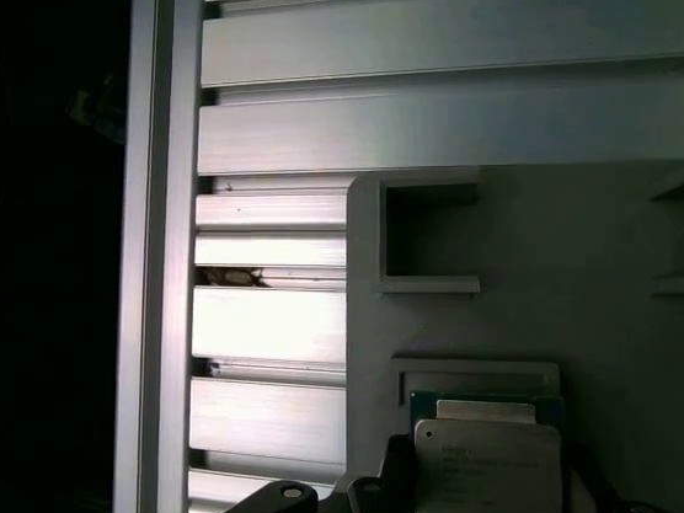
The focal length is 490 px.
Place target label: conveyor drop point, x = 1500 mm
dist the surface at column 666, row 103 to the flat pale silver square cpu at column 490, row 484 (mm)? 142 millimetres
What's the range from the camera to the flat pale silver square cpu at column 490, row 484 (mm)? 118 millimetres
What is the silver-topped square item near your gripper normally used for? It is a computer processor, used to carry out a computer's instructions and calculations.
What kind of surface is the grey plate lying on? It is lying on a slotted, silver-coloured metal surface.
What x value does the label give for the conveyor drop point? 1500 mm
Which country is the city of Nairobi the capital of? Nairobi is the capital of Kenya.
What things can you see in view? A CPU, black gripper fingers, a grey holder plate and slotted metal rails.
